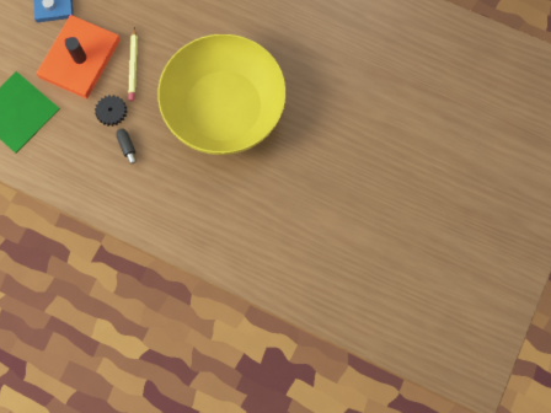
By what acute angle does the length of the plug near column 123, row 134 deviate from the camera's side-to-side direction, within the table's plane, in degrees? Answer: 66°
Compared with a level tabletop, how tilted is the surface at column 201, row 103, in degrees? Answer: 0°
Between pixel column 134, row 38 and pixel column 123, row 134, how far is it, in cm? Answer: 14.8 centimeters
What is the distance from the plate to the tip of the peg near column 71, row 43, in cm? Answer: 4.6 centimeters
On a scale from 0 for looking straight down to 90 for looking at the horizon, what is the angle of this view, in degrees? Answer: 14°
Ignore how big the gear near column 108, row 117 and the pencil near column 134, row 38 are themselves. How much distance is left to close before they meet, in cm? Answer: 0.7 centimeters
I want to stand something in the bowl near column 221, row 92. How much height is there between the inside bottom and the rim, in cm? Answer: 4.7 centimeters
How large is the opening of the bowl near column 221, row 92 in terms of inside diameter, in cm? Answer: 16.7 centimeters
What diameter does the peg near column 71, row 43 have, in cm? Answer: 2.0 centimeters
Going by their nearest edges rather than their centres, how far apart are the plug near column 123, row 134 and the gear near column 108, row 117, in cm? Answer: 1.2 centimeters
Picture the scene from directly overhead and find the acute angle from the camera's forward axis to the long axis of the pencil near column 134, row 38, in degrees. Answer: 3°
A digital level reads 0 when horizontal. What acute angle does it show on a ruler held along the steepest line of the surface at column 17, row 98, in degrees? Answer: 0°
